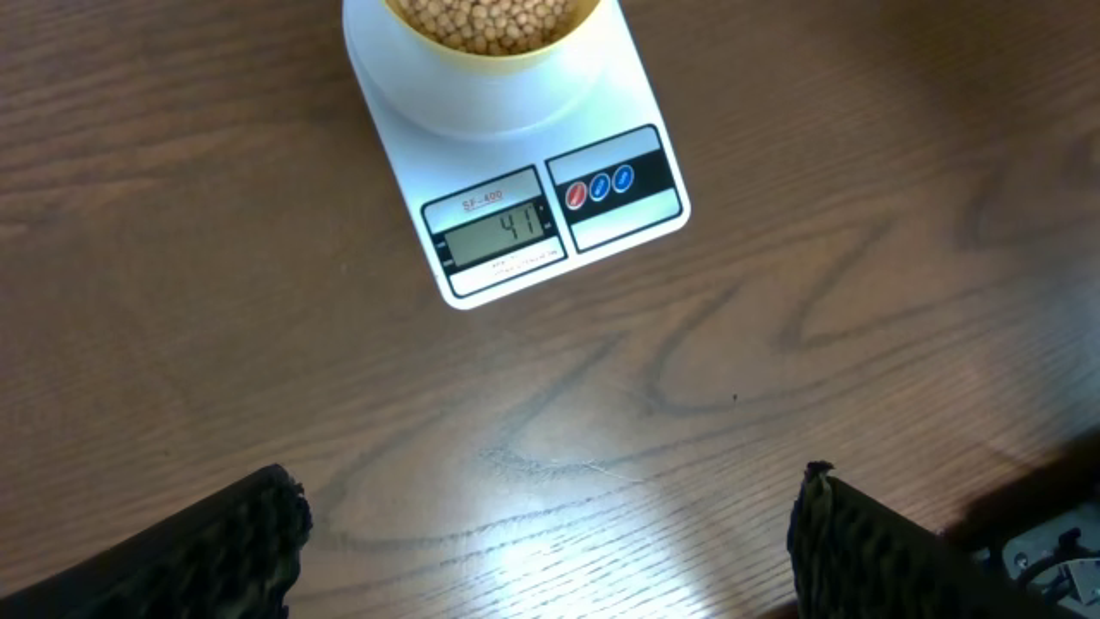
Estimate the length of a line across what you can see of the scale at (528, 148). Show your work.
Physical size ≈ 15.0 cm
Opposite edges: (391, 161), (641, 66)
Apparent size = √((641 − 391)² + (161 − 66)²) = 267 px
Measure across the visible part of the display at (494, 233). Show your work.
Physical size ≈ 5.1 cm
Opposite edges: (451, 250), (538, 218)
Apparent size = √((538 − 451)² + (250 − 218)²) = 93 px
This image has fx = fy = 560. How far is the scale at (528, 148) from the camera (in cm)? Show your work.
Depth = focal length × physical size / apparent size = 560 × 15.0 / 267 = 31.5 cm
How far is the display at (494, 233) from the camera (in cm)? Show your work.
Depth = focal length × physical size / apparent size = 560 × 5.1 / 93 = 30.7 cm
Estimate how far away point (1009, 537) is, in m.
0.34
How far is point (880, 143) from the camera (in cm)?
35.5
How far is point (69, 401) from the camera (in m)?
0.30
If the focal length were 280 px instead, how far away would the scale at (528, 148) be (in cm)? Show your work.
Depth = focal length × physical size / apparent size = 280 × 15.0 / 267 = 15.7 cm
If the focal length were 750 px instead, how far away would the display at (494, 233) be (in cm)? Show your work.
Depth = focal length × physical size / apparent size = 750 × 5.1 / 93 = 41.1 cm
